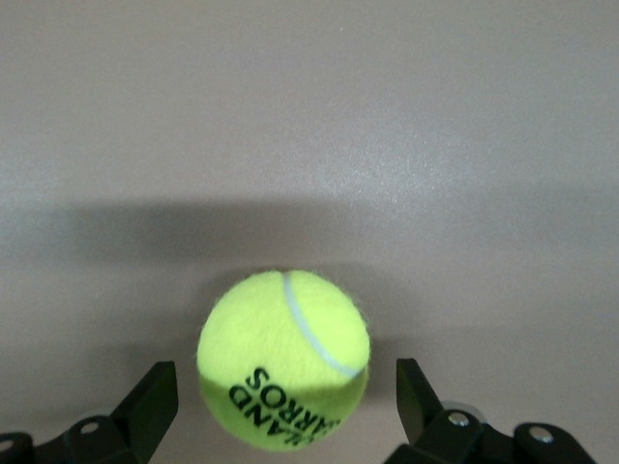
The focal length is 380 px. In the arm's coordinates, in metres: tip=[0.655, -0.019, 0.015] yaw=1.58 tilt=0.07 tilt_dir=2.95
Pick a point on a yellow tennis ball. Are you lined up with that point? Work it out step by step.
Yellow tennis ball: pixel (284, 343)
Where the gripper would land: (287, 369)
Offset right in the image ~ 0.001 m
Offset up in the image ~ 0.024 m
Image right, in the arm's axes = (cos(yaw), sin(yaw)) = (cos(1.58), sin(1.58)) = (-0.009, 1.000)
Image up, in the arm's axes = (-sin(yaw), cos(yaw)) = (-1.000, -0.009)
Move = offset right * image right + offset up * image up = 0.001 * (-0.009, 1.000) + 0.024 * (-1.000, -0.009) = (-0.024, 0.001) m
New position = tip + move = (0.655, -0.019) + (-0.024, 0.001) = (0.631, -0.018) m
Distance to move = sqrt((-0.024)**2 + 0.001**2) = 0.024 m
Lined up (within 0.02 m)? 0.024 >= 0.02, so no
